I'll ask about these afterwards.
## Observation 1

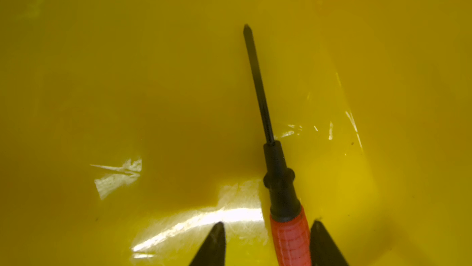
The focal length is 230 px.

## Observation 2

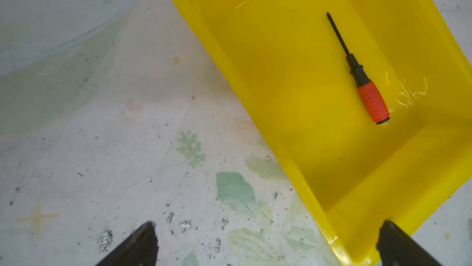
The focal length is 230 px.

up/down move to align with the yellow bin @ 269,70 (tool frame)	up 14 mm
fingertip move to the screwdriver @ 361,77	right 99 mm, then up 8 mm, then forward 163 mm
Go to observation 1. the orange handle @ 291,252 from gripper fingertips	19 mm
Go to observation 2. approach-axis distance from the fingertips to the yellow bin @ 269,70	166 mm
